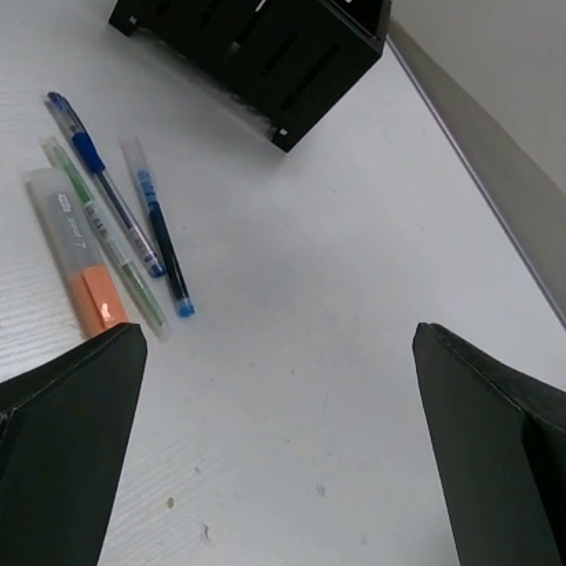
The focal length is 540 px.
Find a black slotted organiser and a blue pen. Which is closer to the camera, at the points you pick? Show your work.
Black slotted organiser: at (271, 13), depth ≈ 40.6 cm
Blue pen: at (72, 128), depth ≈ 36.7 cm
Depths: 36.7 < 40.6
Closer: blue pen
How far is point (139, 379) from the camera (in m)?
0.145
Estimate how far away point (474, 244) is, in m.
0.645
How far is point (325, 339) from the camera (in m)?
0.424
